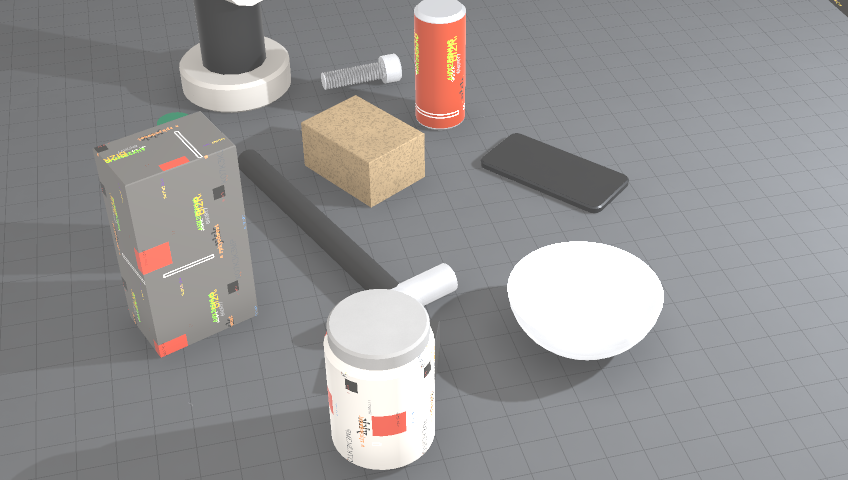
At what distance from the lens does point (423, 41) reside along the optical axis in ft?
3.914

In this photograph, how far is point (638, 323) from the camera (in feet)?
3.262

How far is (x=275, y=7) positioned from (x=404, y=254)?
52.0 centimetres

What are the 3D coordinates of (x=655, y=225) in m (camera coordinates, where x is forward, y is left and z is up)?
(1.125, -0.221, 0.014)

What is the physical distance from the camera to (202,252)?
95.7cm

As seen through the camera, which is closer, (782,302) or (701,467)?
(701,467)

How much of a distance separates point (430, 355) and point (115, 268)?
378 mm

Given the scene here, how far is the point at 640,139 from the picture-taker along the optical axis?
4.066 ft

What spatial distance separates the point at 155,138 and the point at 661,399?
45.4 cm

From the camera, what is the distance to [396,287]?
1.018m

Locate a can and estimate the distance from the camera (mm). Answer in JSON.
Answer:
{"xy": [440, 63], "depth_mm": 1202}

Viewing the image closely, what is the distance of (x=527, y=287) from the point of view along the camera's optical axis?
101.8 cm

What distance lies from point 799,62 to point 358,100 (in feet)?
1.730

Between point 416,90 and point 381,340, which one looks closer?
point 381,340

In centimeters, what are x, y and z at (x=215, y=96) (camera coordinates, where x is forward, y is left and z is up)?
(127.4, 22.6, 15.5)

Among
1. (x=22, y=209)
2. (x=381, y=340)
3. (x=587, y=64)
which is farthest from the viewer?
(x=587, y=64)

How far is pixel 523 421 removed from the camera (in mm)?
931

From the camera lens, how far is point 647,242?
43.48 inches
